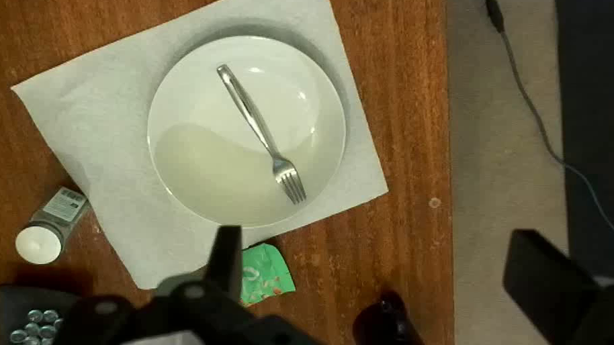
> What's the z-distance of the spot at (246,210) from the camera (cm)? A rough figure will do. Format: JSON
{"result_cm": 59}
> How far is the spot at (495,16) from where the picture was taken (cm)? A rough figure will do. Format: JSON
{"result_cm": 135}
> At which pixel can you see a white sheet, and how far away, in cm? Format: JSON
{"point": [101, 136], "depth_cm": 54}
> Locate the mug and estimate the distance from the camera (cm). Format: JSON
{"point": null, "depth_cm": null}
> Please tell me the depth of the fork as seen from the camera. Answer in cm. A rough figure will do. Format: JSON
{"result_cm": 56}
